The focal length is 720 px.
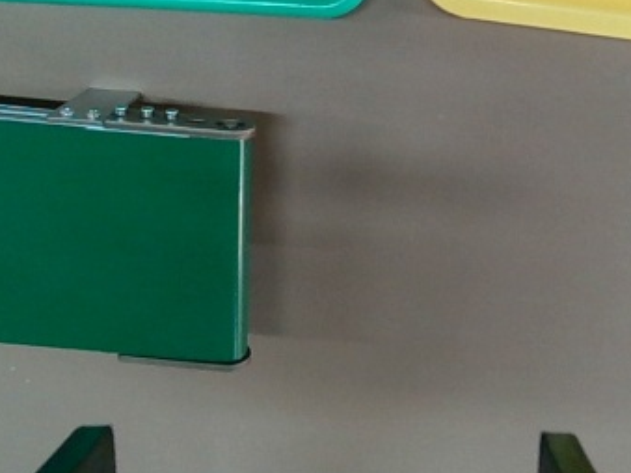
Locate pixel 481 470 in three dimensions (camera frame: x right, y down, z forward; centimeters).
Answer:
(13.3, 18.6, 57.6)

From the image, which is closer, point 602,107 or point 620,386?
point 602,107

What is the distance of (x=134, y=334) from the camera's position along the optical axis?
46.7cm

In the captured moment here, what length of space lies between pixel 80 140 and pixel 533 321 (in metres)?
0.324

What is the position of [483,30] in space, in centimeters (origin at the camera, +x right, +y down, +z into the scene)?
(10.2, -12.5, 42.5)

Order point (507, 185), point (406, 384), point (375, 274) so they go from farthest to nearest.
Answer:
1. point (406, 384)
2. point (375, 274)
3. point (507, 185)

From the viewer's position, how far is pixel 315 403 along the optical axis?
1.848 feet

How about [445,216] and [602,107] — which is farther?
[445,216]

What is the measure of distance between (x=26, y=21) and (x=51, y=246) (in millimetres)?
143

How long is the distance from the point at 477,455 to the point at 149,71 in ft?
1.239

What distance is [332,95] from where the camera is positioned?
45.4cm

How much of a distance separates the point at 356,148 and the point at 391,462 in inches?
10.45

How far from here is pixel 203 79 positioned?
46.0cm

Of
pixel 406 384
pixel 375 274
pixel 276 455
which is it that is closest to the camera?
pixel 375 274

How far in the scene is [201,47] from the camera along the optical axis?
45.1cm

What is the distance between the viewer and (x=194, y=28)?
0.446m

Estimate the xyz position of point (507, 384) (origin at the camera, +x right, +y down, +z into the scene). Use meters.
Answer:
(0.144, 0.110, 0.537)

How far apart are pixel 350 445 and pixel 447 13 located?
341mm

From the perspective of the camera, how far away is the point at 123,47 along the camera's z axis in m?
0.458

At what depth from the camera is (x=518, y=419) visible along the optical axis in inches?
21.65

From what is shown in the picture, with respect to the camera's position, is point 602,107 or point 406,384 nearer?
point 602,107

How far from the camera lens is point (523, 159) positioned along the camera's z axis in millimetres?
457

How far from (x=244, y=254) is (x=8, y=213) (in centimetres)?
13.9
